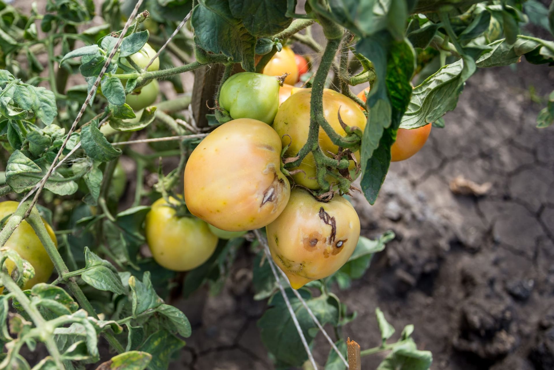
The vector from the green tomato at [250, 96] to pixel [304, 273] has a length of 13.7 cm.
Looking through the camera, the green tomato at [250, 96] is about 40.6 cm away.
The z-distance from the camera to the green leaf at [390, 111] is 32.1 cm.
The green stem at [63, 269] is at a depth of 41.4 cm.
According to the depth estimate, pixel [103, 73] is 39.9 cm from the camera.
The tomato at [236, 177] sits 37.2 cm from the camera.
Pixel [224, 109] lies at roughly 42.2 cm from the camera.
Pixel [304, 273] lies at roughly 40.6 cm from the camera.
